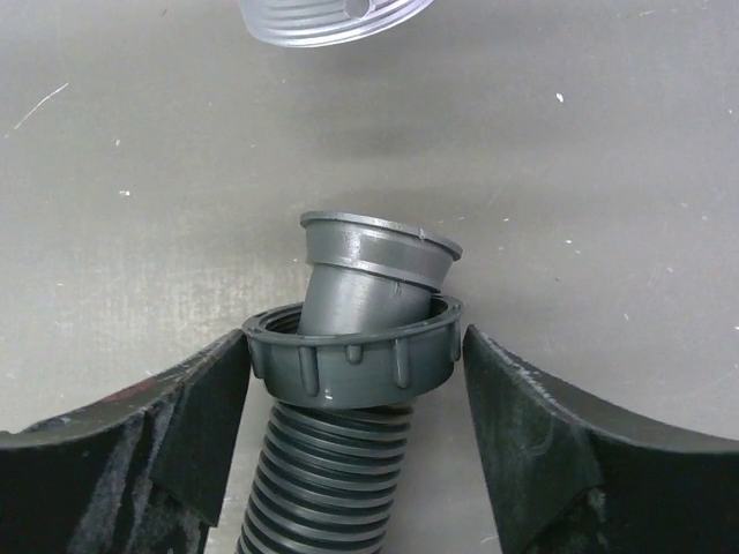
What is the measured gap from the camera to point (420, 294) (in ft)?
0.442

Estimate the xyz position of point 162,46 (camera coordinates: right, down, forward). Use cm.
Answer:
(-8.6, -9.7, 18.6)

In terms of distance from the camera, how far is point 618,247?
191mm

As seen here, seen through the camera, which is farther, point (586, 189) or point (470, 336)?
point (586, 189)

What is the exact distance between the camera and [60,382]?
0.169m

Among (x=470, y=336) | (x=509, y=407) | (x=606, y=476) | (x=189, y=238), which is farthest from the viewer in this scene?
(x=189, y=238)

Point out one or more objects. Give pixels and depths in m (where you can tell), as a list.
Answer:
- tilted grey spigot [372, 271]: 0.128 m
- grey ring nut [352, 367]

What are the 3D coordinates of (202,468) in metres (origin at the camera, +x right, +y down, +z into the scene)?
(-0.039, 0.044, 0.105)

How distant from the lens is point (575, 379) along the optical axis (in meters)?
0.183

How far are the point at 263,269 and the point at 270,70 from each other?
8.4 centimetres

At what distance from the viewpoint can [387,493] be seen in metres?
0.129

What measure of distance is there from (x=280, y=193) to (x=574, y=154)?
126 mm

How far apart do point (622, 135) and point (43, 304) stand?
0.815ft

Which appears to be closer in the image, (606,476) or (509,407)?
(606,476)

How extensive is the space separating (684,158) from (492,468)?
167 mm

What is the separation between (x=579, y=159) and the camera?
0.193 metres

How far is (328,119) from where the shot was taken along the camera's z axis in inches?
7.38

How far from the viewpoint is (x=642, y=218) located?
0.632ft
